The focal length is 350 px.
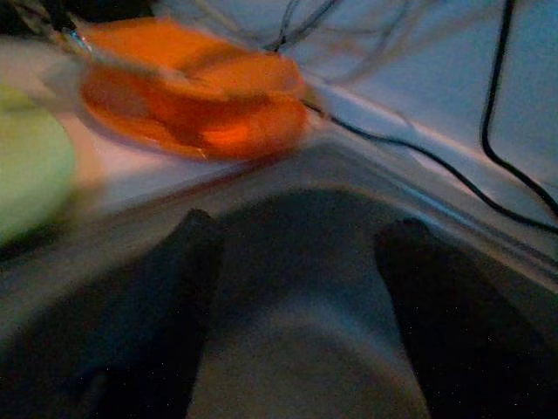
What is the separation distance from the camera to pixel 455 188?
369mm

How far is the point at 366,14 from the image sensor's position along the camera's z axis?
0.369 meters

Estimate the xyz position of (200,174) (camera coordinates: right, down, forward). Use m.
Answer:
(-0.064, -0.024, 0.280)

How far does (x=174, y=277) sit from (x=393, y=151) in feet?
1.224

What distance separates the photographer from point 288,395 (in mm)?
322

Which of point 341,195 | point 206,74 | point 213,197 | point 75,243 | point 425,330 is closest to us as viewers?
point 425,330

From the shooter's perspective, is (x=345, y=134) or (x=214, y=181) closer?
(x=214, y=181)

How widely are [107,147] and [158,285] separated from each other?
24.8 cm

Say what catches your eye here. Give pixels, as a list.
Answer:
- orange bowl [192,95]

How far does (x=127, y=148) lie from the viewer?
0.283 metres

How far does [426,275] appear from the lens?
7.8 cm

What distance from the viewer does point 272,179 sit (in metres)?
0.303

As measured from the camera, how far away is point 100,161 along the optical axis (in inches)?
10.28

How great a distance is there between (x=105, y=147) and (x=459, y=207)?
0.324 metres

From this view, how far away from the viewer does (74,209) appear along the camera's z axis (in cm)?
21.4

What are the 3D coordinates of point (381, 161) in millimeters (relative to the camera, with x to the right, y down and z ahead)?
(111, -47, 379)

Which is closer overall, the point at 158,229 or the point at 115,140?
the point at 158,229

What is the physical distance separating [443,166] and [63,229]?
1.165 ft
